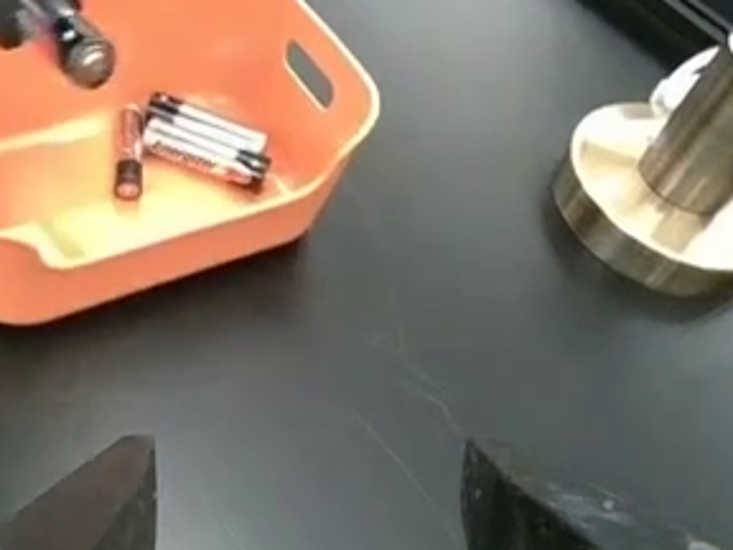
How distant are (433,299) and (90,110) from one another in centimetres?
15.4

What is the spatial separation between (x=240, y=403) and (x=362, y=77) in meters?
0.120

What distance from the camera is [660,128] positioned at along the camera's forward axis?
402 millimetres

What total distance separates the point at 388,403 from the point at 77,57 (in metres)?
0.153

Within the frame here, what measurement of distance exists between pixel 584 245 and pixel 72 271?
21.8 cm

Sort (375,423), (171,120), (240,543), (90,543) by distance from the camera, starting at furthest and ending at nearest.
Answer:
(171,120)
(375,423)
(240,543)
(90,543)

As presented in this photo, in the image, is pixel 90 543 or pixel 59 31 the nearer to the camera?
pixel 90 543

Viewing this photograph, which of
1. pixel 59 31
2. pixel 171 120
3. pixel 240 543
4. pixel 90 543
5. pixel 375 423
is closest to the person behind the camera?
pixel 90 543

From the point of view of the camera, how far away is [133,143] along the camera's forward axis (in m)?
0.316

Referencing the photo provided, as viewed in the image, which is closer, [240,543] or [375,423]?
[240,543]

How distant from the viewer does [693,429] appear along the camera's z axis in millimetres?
317

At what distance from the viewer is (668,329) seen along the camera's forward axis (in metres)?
0.347

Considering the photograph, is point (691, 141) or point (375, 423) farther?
point (691, 141)

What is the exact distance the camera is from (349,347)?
0.296 meters

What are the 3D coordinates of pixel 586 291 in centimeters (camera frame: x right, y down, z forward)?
(8.5, 0.7, 34.9)

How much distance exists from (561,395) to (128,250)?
0.533 feet

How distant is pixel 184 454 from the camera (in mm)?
250

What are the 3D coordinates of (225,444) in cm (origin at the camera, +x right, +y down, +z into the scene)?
(-4.5, 5.3, 25.6)

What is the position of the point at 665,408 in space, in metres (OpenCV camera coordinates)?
(0.106, 0.049, 0.319)

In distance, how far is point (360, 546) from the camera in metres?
0.248

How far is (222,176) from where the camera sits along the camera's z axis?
319 mm

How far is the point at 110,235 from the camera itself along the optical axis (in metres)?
0.293

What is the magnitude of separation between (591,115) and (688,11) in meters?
0.125
